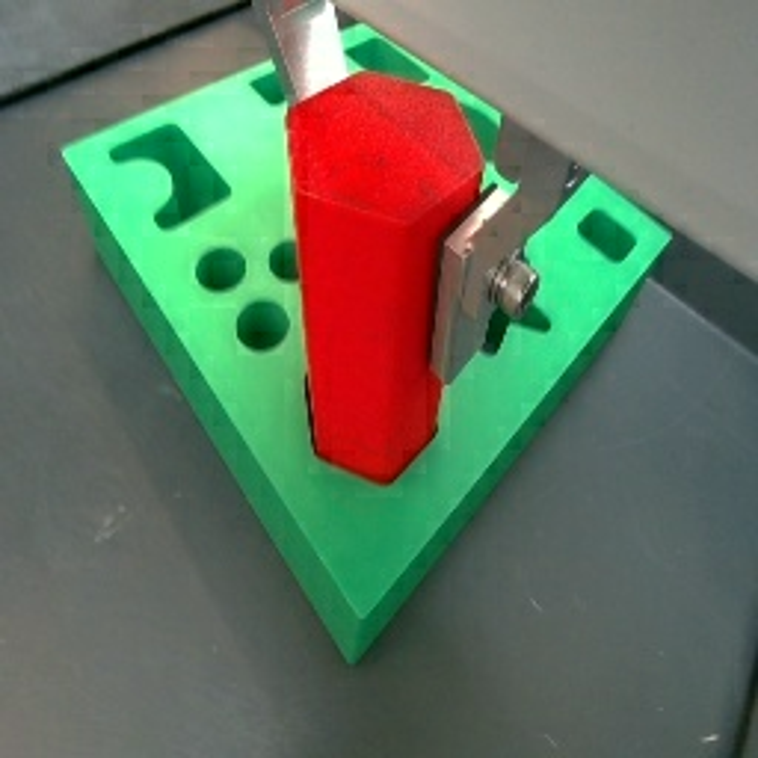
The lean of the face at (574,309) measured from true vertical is 90 degrees.
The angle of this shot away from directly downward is 37 degrees.
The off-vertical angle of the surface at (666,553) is 90 degrees.
